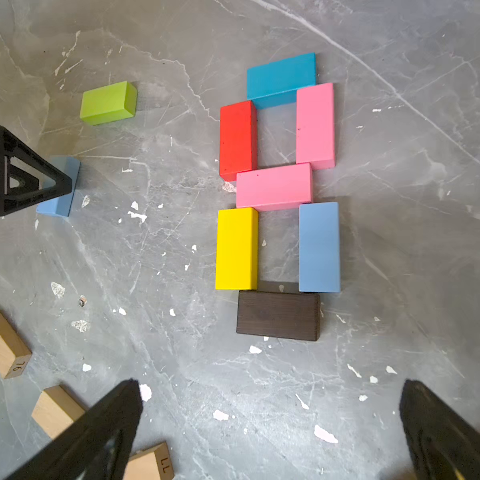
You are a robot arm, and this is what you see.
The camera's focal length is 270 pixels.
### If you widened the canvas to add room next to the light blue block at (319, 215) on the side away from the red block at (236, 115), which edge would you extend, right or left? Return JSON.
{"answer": "right"}

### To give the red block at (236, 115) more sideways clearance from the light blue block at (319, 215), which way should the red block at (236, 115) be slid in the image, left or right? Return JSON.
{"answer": "left"}

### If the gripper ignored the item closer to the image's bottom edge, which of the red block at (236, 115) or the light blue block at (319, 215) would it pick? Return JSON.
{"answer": "the red block"}

